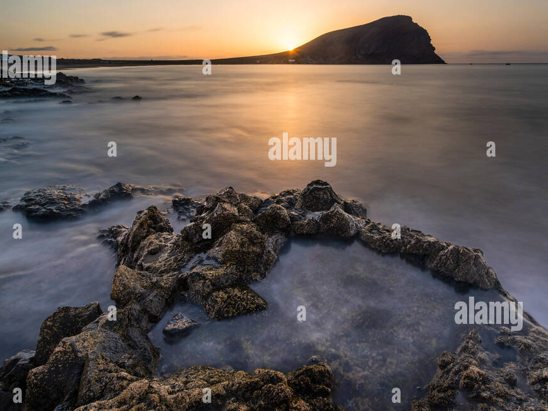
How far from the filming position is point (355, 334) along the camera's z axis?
339 centimetres

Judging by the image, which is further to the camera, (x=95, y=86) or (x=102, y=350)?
(x=95, y=86)

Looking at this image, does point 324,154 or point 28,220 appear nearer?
point 28,220

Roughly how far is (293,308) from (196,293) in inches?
45.6

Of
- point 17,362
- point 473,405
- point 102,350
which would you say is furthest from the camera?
point 17,362

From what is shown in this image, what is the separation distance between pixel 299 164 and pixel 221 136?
6765 millimetres

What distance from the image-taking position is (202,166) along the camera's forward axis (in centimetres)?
1173

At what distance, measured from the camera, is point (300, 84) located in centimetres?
4965

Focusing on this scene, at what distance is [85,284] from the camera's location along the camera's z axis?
5.54 metres

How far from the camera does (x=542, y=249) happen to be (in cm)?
581

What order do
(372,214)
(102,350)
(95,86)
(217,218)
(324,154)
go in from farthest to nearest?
(95,86) → (324,154) → (372,214) → (217,218) → (102,350)

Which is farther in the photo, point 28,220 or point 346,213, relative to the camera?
point 28,220

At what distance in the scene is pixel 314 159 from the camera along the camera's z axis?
39.3 ft

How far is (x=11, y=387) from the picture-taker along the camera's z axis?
339 centimetres

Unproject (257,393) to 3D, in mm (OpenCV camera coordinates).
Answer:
(-105, 1434, 2635)

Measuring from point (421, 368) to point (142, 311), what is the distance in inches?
116

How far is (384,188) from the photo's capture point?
8968 millimetres

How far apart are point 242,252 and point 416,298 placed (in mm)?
2222

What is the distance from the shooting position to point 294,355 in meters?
3.25

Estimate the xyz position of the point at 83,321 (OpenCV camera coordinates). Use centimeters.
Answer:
(-207, 126, 389)

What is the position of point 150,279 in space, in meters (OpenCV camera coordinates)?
(-1.46, 0.87, 4.12)

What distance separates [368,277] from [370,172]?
264 inches

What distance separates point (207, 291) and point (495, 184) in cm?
886
